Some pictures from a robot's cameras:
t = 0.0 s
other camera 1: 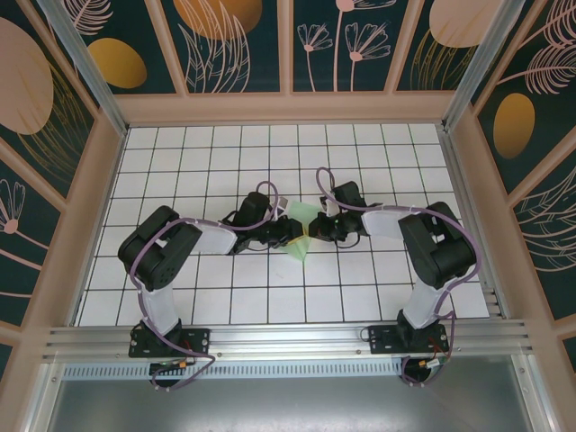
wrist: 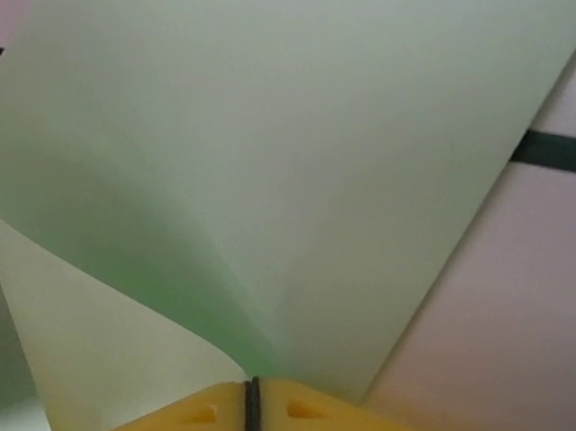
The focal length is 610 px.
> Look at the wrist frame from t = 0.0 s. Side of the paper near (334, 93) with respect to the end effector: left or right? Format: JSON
{"value": "right"}
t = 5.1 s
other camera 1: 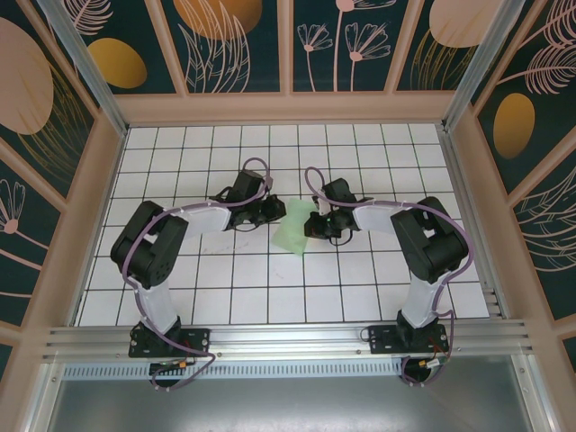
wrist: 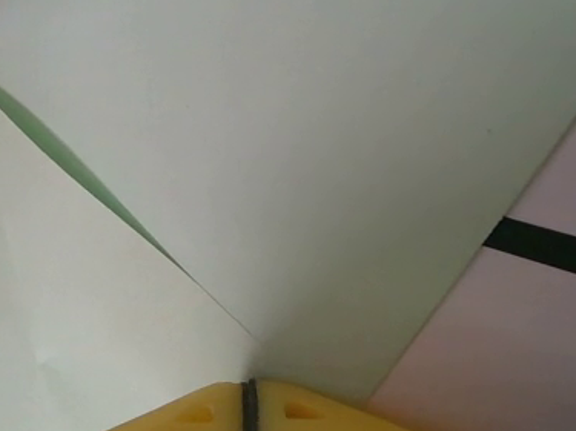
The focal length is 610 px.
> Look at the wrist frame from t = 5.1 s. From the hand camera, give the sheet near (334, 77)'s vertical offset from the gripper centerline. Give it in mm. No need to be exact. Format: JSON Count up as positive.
{"up_mm": 51}
